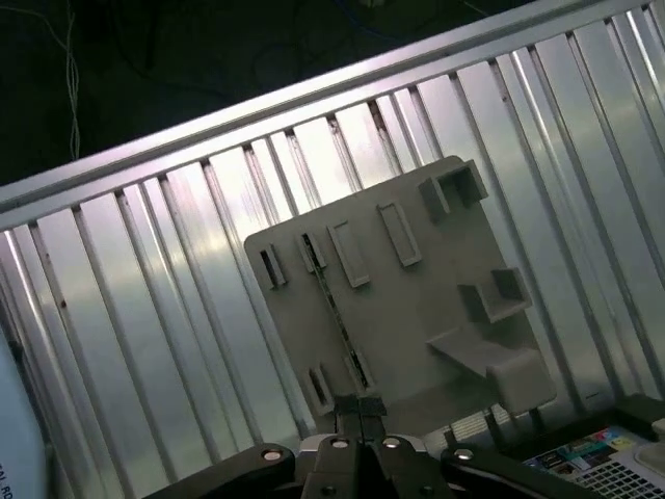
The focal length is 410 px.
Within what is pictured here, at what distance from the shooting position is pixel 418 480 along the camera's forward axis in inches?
3.91

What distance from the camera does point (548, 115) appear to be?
1.233ft

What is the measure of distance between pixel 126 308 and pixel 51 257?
8.0 cm

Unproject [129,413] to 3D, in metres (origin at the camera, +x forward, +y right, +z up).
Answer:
(0.353, -0.174, -0.136)

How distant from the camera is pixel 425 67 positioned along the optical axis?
1.225 feet

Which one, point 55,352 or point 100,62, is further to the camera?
point 100,62

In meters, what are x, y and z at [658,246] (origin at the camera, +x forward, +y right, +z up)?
(0.374, 0.301, 0.008)

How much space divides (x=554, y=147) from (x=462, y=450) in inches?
13.57

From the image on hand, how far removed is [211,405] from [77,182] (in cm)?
22.9

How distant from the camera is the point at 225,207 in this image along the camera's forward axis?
1.194 feet

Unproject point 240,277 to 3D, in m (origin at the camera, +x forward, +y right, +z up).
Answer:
(0.362, -0.079, -0.019)

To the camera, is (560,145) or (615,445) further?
(560,145)

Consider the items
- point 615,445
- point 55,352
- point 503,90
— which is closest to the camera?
point 615,445

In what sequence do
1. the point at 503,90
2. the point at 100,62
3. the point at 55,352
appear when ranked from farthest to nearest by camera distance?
the point at 100,62, the point at 503,90, the point at 55,352

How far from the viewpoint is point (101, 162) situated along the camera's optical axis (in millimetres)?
357

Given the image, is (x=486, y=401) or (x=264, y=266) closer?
(x=264, y=266)

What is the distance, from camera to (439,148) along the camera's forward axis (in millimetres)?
373

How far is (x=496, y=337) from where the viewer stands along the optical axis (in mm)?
359

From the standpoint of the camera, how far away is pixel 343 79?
36.9cm

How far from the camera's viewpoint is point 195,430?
0.354m

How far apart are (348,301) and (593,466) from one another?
8.87 inches

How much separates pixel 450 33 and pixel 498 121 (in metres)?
0.092

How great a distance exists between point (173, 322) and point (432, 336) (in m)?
0.226
